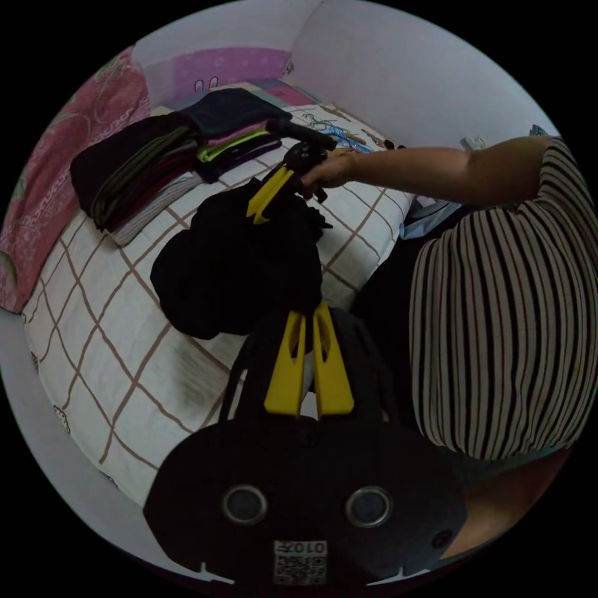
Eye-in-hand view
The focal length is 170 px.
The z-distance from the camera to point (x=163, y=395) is 288 mm.
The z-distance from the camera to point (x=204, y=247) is 345 mm.
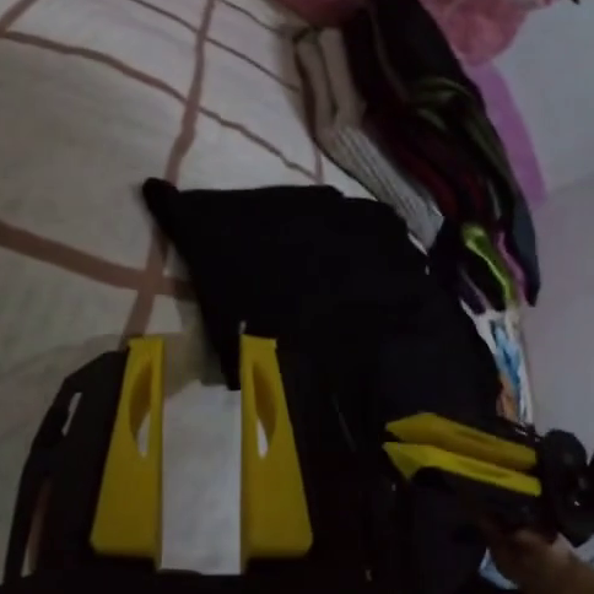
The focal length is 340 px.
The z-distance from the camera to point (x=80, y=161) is 175 mm.
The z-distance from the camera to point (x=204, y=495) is 168 mm.
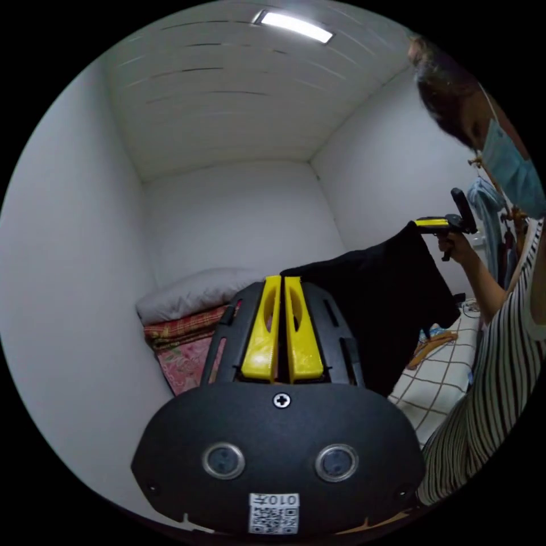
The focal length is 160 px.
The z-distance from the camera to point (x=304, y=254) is 1671 mm.
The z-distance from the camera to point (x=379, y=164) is 1058 mm.
